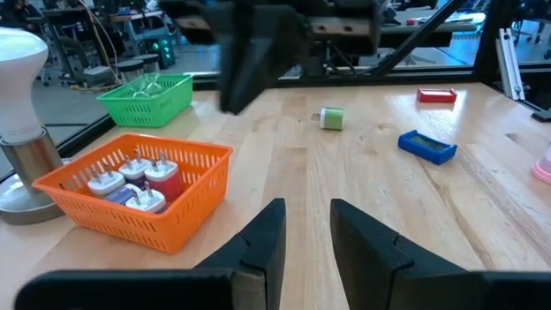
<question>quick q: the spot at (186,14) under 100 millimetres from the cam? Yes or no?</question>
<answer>no</answer>
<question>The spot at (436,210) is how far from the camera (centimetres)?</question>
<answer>Roughly 27.2 centimetres from the viewpoint.</answer>
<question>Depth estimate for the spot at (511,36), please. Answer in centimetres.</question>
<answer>About 53.7 centimetres.</answer>
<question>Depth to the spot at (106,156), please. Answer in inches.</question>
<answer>It's about 12.5 inches away.</answer>
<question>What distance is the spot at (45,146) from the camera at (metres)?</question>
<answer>0.297 metres or so.</answer>
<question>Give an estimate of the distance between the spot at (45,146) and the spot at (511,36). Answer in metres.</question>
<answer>Looks like 0.762 metres.</answer>
